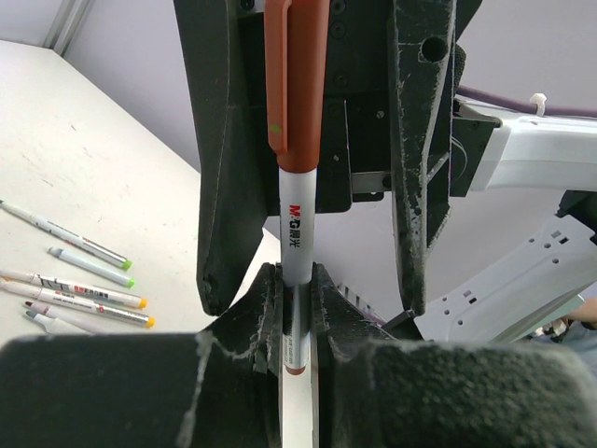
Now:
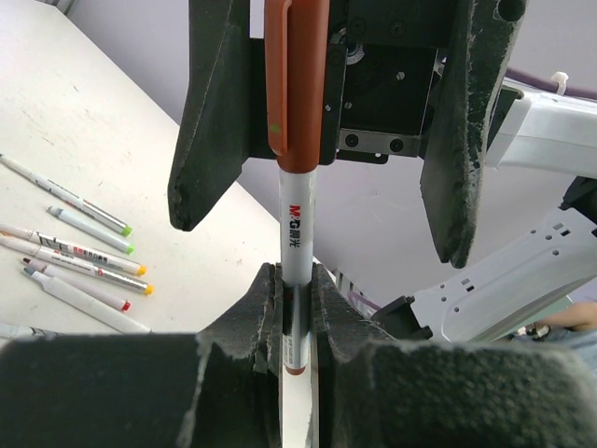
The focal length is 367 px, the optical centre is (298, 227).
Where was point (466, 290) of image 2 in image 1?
[469, 302]
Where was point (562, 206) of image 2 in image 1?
[558, 214]
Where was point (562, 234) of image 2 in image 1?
[560, 242]
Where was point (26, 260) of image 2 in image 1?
[28, 304]
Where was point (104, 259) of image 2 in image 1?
[105, 295]
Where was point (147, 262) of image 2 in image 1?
[148, 294]
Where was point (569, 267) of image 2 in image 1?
[568, 272]
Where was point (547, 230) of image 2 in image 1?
[545, 238]
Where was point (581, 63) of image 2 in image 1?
[567, 64]
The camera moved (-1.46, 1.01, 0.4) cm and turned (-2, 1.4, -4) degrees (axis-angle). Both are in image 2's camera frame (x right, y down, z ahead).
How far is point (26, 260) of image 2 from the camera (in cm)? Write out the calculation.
In image 1: (28, 304)
Lens distortion: small
Corrected for the turn = (28, 304) rotated by (2, -1.4, 4) degrees = (11, 273)
Shift in x = 11 - 26 = -15 px
Pixels from centre = 11 - 298 = -287 px
Depth = (focal length × move right - pixels from centre × move ahead) / shift = (367 × (-1.46) - (-287) × 0.4) / (-15) = (-535.82 - (-114.8)) / (-15) = -421.02 / (-15) = 28.1 cm
